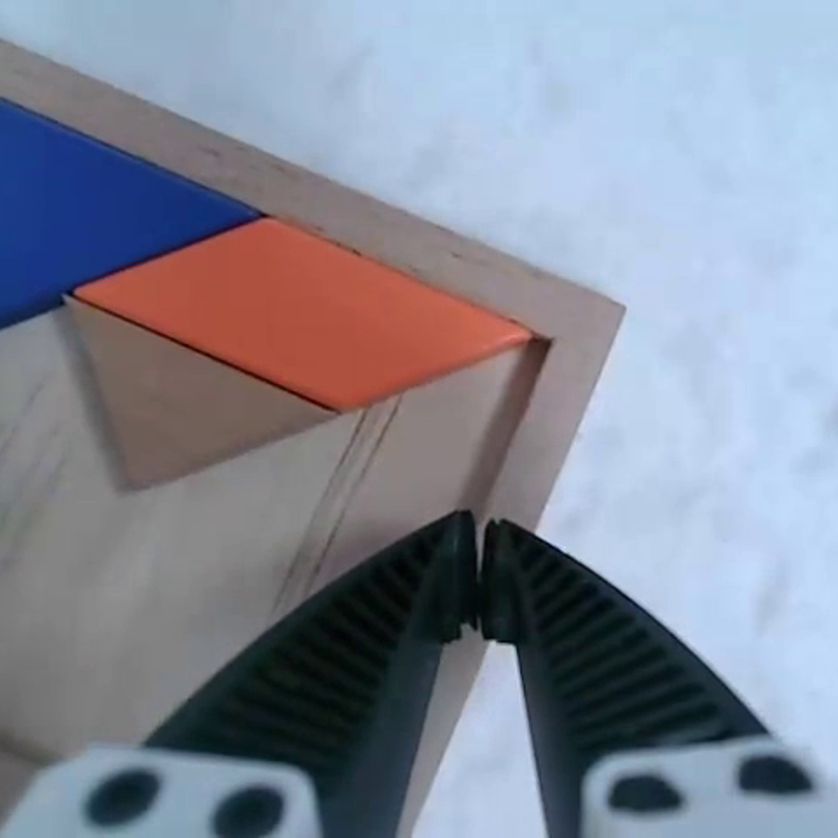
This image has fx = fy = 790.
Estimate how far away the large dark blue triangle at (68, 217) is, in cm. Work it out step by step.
Physical span ≈ 3.1 cm
Edges: (20, 107), (96, 278)
Span in pixels = √((96 - 20)² + (278 - 107)²) = 187 px
Distance from the camera = focal length · physical span / span in pixels = 790 · 3.1 / 187 = 13.1 cm
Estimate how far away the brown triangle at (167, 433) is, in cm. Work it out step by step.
Physical span ≈ 2.4 cm
Edges: (145, 484), (202, 355)
Span in pixels = √((202 - 145)² + (484 - 355)²) = 141 px
Distance from the camera = focal length · physical span / span in pixels = 790 · 2.4 / 141 = 13.4 cm
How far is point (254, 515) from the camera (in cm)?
13.2
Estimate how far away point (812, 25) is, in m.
0.14
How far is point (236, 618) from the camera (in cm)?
13.2
